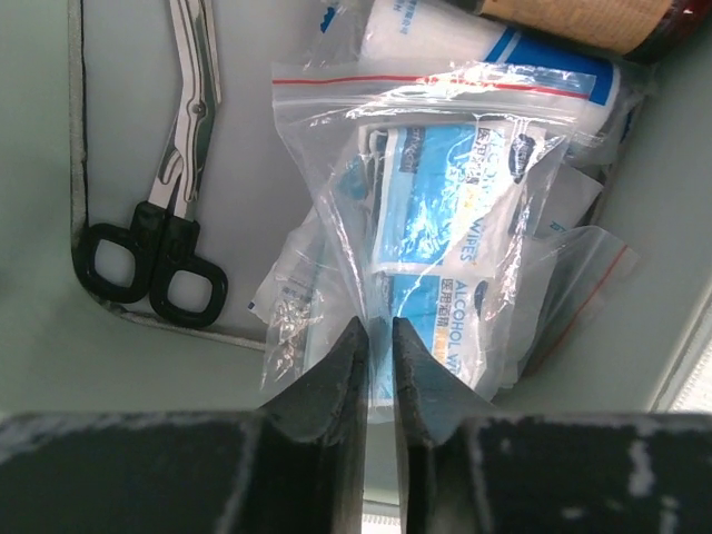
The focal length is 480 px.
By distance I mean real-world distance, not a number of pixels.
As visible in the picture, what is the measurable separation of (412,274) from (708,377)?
0.182 meters

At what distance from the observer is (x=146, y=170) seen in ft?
0.638

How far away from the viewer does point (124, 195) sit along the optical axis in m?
0.198

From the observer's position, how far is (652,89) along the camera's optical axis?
0.150 meters

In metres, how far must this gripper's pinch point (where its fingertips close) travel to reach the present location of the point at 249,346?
0.087

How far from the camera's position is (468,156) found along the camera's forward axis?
139 mm

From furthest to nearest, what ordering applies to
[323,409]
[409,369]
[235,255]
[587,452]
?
[235,255]
[409,369]
[323,409]
[587,452]

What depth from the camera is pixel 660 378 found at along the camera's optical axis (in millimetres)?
133

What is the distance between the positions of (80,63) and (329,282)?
12.3cm

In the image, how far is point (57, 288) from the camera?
19.6 cm

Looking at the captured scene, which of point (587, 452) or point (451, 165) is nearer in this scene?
point (587, 452)

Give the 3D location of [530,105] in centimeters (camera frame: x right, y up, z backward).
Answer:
(5.2, 4.8, -13.9)

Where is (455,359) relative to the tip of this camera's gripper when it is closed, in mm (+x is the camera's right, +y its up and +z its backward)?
(26, -12, -8)

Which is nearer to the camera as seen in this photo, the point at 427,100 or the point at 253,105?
the point at 427,100

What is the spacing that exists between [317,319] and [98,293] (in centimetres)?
10.7

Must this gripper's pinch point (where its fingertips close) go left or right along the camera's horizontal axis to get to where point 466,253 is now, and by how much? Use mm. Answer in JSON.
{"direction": "right", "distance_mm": 27}

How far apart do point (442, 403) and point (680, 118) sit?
12.9 centimetres

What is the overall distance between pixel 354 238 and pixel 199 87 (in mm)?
87

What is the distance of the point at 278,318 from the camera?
176 mm

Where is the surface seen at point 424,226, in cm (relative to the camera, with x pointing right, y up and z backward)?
(2.0, 1.2, -14.2)

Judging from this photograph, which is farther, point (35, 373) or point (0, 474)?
point (35, 373)

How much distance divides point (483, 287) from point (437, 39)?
0.077 m

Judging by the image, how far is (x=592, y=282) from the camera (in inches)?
6.94

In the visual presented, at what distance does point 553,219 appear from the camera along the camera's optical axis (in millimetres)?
176

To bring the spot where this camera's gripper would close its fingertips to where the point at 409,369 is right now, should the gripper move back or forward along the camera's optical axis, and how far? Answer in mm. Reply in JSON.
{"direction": "back", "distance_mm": 50}

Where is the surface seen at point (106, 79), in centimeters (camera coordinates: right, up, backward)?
(-9.2, 6.9, -18.3)

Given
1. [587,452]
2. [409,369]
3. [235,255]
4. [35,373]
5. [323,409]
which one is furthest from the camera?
[235,255]
